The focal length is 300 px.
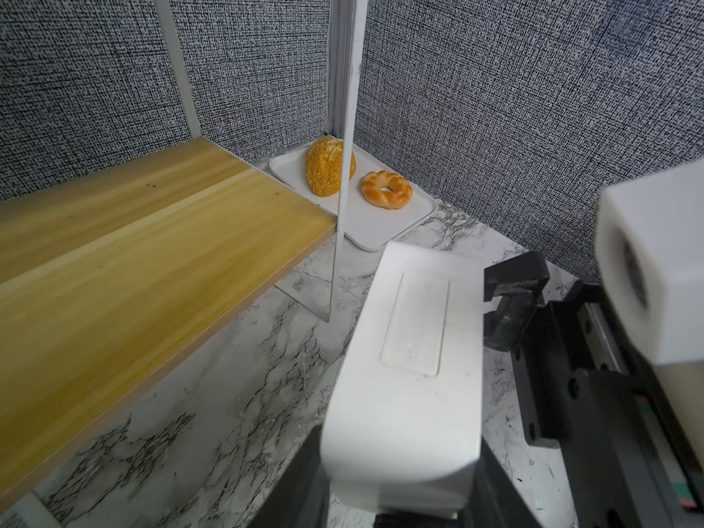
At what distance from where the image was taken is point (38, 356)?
0.616 ft

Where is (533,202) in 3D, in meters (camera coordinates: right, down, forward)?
(0.372, -0.117, 0.563)

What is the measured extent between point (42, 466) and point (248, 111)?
0.590 meters

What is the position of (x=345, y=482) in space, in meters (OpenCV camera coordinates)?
(-0.001, 0.049, 0.071)

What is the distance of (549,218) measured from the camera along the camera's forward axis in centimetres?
55.8

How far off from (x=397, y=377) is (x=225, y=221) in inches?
9.36

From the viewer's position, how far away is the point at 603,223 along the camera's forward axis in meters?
0.072

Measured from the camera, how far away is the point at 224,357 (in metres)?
0.357

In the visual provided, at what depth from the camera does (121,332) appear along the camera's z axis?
0.200 meters

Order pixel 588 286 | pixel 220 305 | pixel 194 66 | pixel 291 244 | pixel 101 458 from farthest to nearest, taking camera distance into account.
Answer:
pixel 194 66
pixel 101 458
pixel 291 244
pixel 220 305
pixel 588 286

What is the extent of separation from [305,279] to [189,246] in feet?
0.669

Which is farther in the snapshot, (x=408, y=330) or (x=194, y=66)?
(x=194, y=66)

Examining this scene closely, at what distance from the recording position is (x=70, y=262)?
230 millimetres

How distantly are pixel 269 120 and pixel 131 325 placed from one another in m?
0.558

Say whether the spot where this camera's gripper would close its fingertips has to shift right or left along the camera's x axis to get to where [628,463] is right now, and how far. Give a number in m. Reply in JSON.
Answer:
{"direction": "right", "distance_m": 0.067}

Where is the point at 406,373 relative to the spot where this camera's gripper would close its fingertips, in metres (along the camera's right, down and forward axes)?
(0.002, -0.026, -0.021)

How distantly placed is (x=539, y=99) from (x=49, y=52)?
2.250ft

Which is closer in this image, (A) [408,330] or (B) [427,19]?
(A) [408,330]

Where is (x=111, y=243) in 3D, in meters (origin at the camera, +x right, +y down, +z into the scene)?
(-0.177, -0.014, 0.244)

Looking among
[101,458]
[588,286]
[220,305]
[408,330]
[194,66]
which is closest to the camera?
[408,330]

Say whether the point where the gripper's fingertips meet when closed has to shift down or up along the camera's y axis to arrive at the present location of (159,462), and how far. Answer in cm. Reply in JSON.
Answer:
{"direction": "down", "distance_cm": 11.8}

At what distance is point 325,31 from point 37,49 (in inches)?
18.23

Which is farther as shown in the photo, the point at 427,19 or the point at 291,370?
the point at 427,19

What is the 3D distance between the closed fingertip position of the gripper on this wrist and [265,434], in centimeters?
26.2

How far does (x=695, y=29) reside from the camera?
332mm

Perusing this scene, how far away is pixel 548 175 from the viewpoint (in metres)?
0.524

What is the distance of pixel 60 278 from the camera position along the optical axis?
221 millimetres
